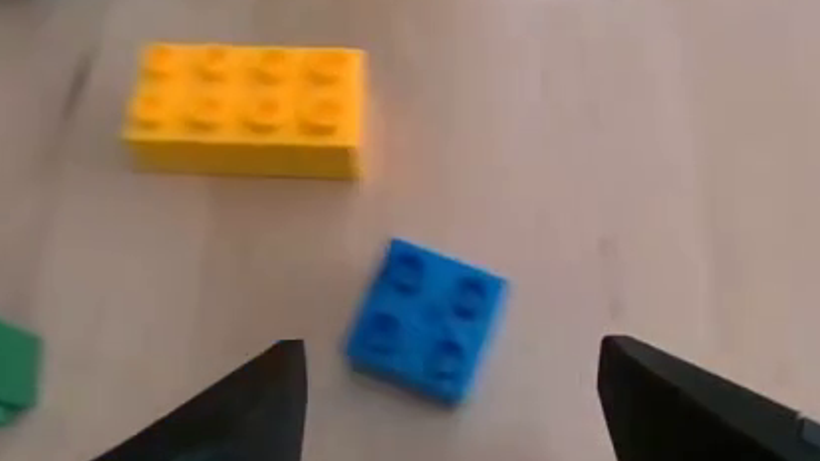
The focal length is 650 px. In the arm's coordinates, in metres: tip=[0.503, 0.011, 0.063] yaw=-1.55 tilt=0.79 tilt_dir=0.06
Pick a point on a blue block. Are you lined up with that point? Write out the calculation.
Blue block: at (427, 314)
Going straight down, the gripper lands at: (441, 437)
Offset right in the picture ≈ -0.003 m
Offset up in the picture ≈ 0.025 m
Picture right, in the arm's axes = (cos(yaw), sin(yaw)) = (cos(-1.55), sin(-1.55)) = (0.021, -1.000)
Picture up, in the arm's axes = (-sin(yaw), cos(yaw)) = (1.000, 0.021)
Move = offset right · picture right + offset up · picture up = -0.003 · (0.021, -1.000) + 0.025 · (1.000, 0.021) = (0.025, 0.004) m
Goal = tip + move = (0.503, 0.011) + (0.025, 0.004) = (0.528, 0.015) m
Length of the move = √(0.025² + 0.004²) = 0.025 m
Lined up (within 0.02 m)? 0.025 ≥ 0.02, so no
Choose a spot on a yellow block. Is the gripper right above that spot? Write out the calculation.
Yellow block: at (243, 110)
Going straight down, the gripper lands at: (441, 437)
Offset right in the picture ≈ -0.051 m
Offset up in the picture ≈ 0.081 m
Picture right, in the arm's axes = (cos(yaw), sin(yaw)) = (cos(-1.55), sin(-1.55)) = (0.021, -1.000)
Picture up, in the arm's axes = (-sin(yaw), cos(yaw)) = (1.000, 0.021)
Move = offset right · picture right + offset up · picture up = -0.051 · (0.021, -1.000) + 0.081 · (1.000, 0.021) = (0.080, 0.053) m
Goal = tip + move = (0.503, 0.011) + (0.080, 0.053) = (0.583, 0.064) m
Length of the move = √(0.080² + 0.053²) = 0.096 m
Lined up (within 0.02 m)? 0.096 ≥ 0.02, so no
